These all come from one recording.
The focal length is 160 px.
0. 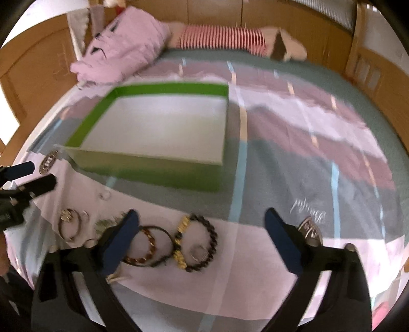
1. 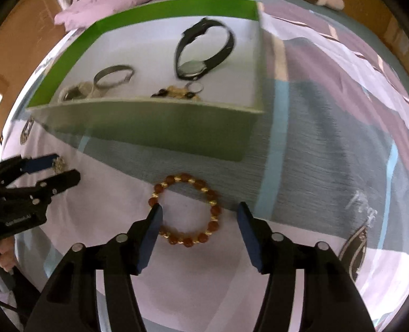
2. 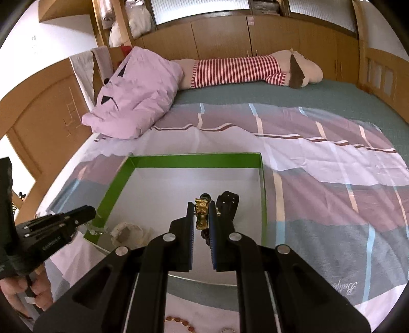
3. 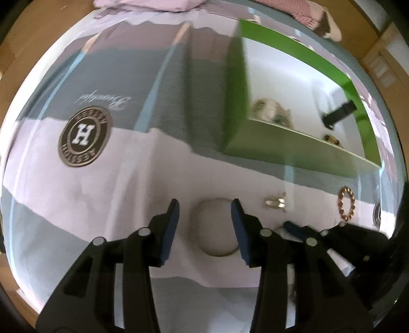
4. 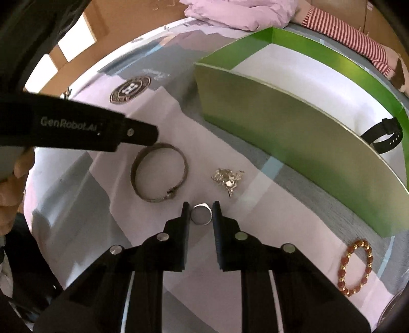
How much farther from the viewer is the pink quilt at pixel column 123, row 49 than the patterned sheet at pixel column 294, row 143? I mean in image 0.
18.6 centimeters
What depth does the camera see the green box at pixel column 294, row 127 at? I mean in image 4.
9.5 centimeters
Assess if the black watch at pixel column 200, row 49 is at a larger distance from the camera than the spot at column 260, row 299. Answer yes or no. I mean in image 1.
yes
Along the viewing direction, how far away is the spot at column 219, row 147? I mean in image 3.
16.8 centimeters
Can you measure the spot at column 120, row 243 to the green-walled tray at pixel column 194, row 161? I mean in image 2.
20.4 centimeters
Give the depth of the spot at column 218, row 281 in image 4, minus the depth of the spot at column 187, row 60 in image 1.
-7.9 centimeters
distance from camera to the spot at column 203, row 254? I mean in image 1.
11.5 centimeters
